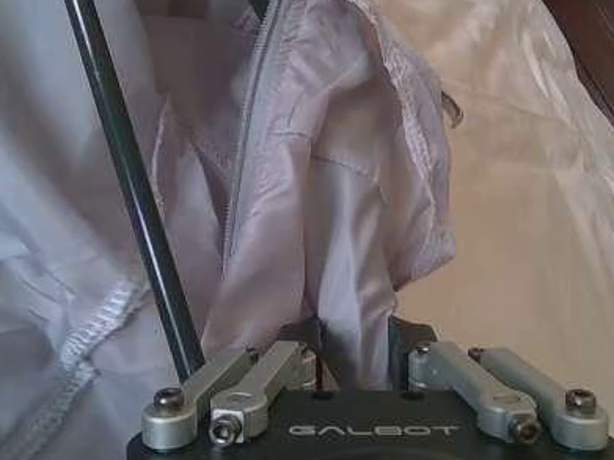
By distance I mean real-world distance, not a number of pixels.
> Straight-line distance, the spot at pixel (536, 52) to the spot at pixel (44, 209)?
1.117 m
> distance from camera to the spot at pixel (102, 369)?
0.198 m
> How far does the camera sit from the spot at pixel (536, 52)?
1.130 m
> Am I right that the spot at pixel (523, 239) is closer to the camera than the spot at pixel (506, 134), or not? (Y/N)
Y
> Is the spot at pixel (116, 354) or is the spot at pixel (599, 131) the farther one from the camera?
The spot at pixel (599, 131)
